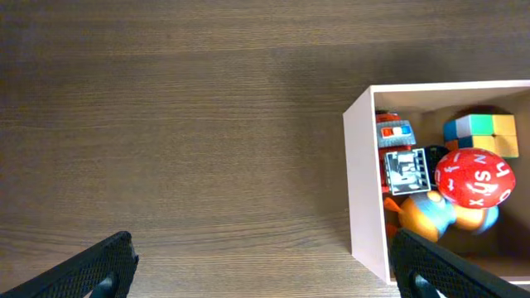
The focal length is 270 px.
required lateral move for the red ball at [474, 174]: right
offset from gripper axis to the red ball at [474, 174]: right by 0.204 meters, then down by 0.064 meters
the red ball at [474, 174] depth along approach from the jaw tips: 0.152 meters
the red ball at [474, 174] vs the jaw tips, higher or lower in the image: higher
